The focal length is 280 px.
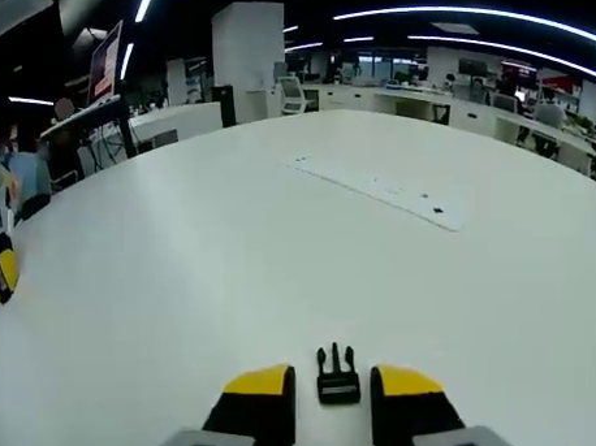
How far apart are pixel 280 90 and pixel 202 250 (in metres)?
3.84

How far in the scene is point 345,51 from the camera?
4622 mm

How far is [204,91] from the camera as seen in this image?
16.856 feet

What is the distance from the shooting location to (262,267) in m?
0.21

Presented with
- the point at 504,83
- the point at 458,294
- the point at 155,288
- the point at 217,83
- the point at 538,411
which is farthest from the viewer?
the point at 217,83

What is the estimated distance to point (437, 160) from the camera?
42.8 centimetres

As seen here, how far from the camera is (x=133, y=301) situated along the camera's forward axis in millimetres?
180

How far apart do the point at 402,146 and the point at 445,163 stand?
113 mm

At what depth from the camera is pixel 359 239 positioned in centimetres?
22.9

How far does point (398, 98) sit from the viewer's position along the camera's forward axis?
2500 millimetres

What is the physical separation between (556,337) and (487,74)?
483.7 cm

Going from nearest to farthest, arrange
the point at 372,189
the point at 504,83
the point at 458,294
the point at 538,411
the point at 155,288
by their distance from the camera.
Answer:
the point at 538,411 < the point at 458,294 < the point at 155,288 < the point at 372,189 < the point at 504,83

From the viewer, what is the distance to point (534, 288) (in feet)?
0.51

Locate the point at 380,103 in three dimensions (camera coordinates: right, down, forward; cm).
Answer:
(79.6, -123.6, 251.3)

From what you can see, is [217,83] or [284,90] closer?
[284,90]

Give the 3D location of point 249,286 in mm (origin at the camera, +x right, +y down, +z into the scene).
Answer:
(-35, 44, 188)

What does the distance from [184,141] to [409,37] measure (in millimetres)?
5383

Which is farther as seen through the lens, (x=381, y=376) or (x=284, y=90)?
(x=284, y=90)

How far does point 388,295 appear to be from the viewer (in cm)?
17.0

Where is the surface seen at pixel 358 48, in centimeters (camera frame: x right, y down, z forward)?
(108.8, -359.8, 468.9)

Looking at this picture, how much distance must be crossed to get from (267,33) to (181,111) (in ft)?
12.67

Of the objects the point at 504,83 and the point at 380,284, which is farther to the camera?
the point at 504,83

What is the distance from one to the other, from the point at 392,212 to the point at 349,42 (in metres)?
5.79
